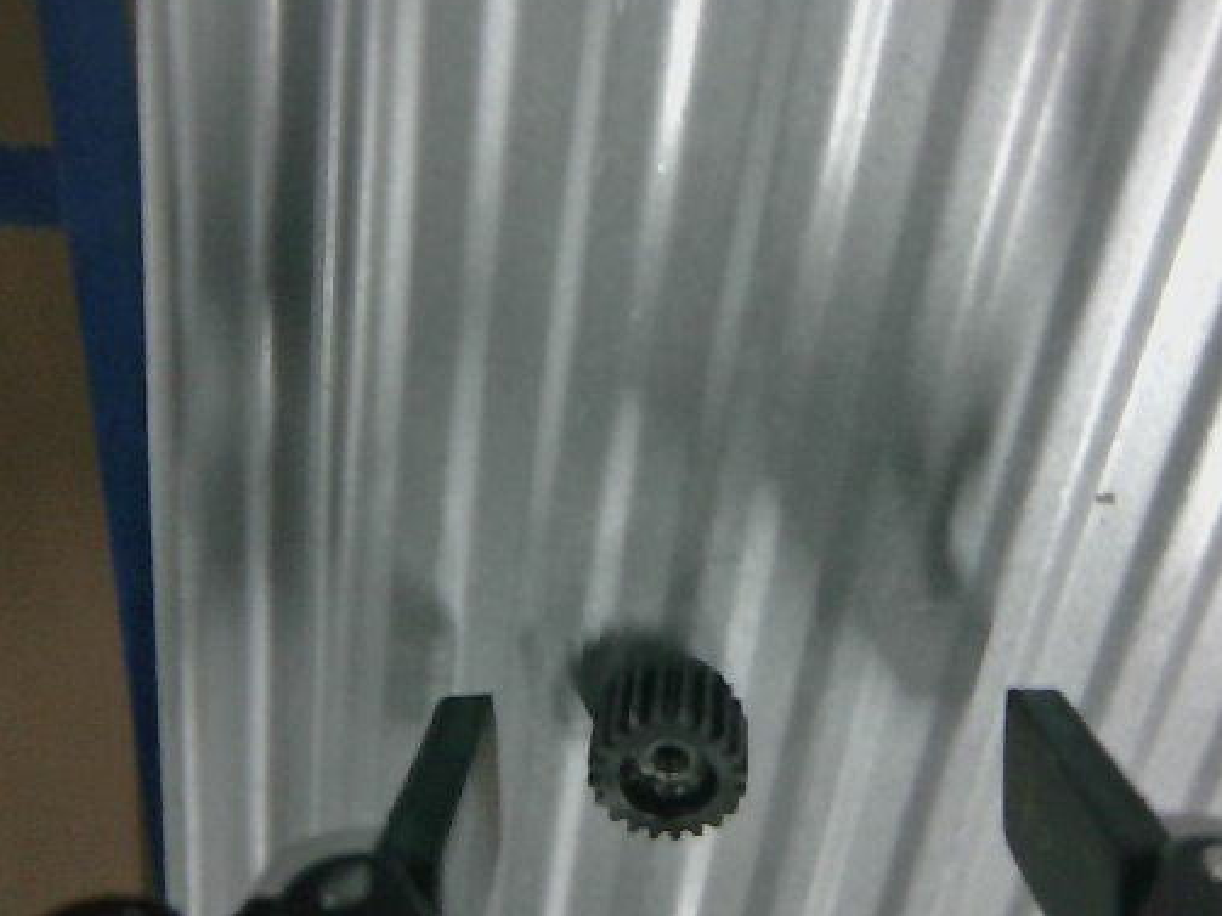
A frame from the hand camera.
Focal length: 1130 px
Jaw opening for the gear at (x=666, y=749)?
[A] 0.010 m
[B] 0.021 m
B
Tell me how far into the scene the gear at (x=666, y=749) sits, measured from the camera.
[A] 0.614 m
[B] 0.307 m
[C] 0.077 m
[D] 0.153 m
D
